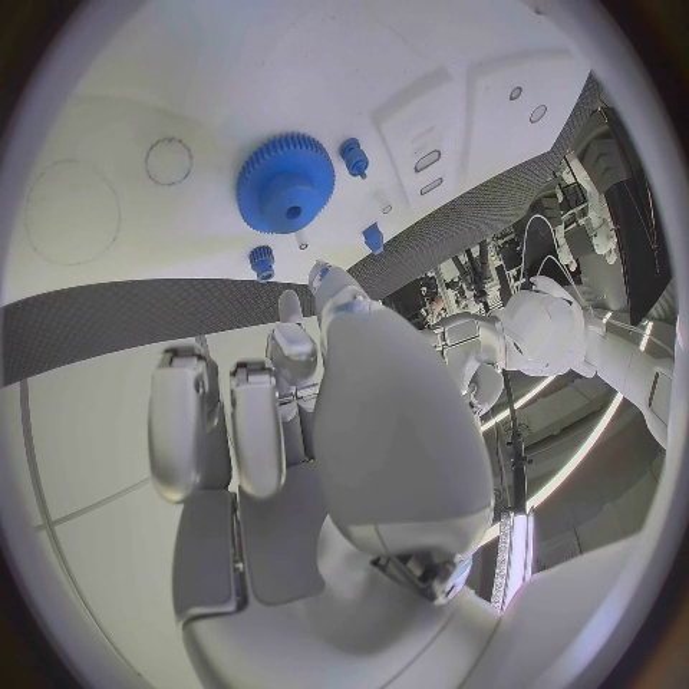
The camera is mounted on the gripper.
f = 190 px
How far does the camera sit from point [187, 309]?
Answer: About 18.2 centimeters
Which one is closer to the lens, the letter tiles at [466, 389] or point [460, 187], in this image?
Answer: No letter tiles in view
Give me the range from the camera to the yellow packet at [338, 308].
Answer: Not in view
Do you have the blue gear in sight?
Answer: Yes
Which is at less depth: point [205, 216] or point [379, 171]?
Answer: Point [205, 216]
